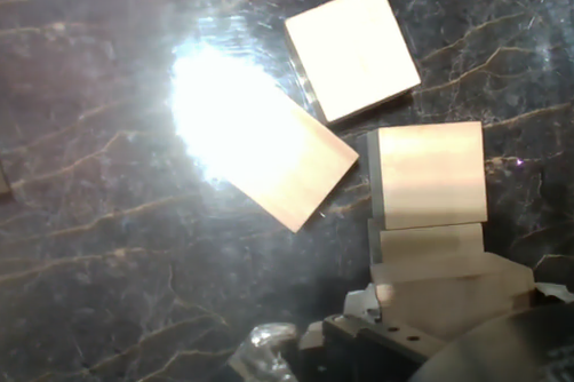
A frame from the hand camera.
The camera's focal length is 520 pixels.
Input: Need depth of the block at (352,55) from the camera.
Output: ~29.0 cm
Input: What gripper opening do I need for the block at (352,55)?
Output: ~5.8 cm
